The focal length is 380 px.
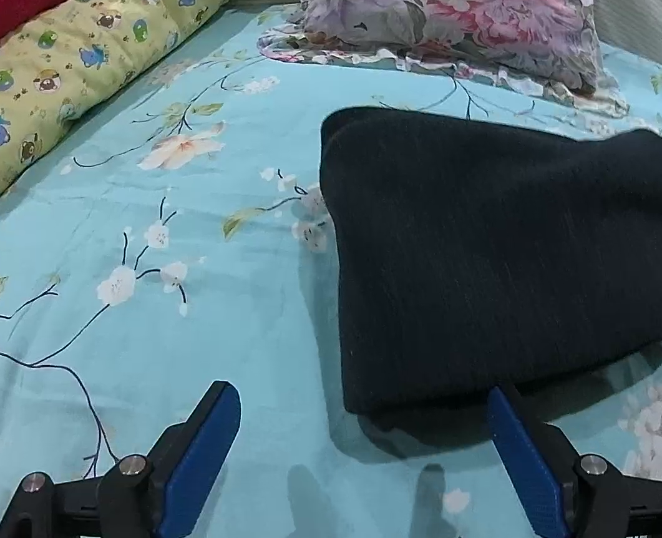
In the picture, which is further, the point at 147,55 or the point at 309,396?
the point at 147,55

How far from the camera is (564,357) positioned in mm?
121

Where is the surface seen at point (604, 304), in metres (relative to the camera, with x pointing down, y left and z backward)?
(0.014, -0.113, -0.130)

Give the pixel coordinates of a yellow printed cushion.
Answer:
(58, 76)

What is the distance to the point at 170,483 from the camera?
0.221 feet

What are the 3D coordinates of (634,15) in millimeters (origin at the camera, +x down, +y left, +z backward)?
(-400, -449, -348)

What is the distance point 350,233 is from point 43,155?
343mm

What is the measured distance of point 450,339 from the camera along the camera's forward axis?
5.03 inches

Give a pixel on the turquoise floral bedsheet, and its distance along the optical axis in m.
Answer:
(121, 313), 0.183 m

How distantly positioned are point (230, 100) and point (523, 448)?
353 millimetres

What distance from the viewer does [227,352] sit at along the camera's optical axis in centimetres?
17.0

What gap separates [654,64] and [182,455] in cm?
70.8

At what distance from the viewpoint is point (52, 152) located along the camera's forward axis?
0.967ft

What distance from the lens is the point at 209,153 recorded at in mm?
275

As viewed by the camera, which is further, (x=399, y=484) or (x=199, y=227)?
(x=199, y=227)

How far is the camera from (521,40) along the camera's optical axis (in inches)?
13.46

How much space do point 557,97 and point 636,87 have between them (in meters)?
0.190

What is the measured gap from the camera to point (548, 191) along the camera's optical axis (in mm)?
152

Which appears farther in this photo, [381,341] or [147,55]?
[147,55]
